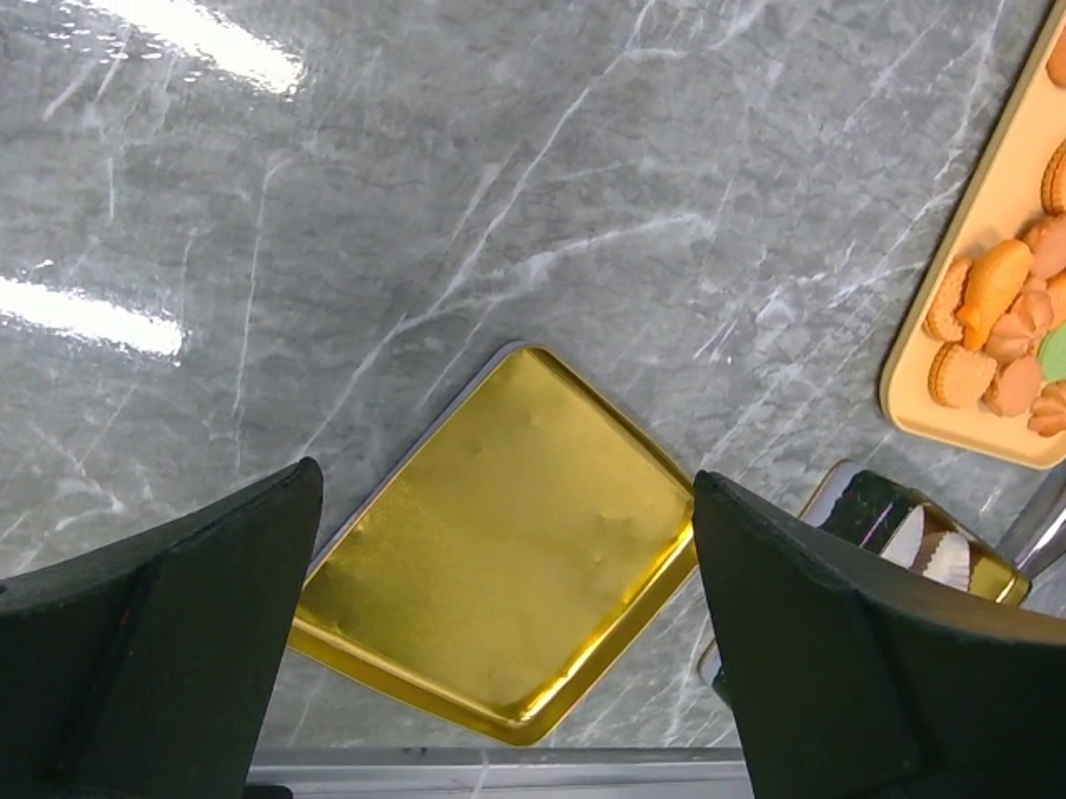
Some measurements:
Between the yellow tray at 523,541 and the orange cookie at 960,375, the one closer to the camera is the yellow tray.
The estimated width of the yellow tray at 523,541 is 179 mm.
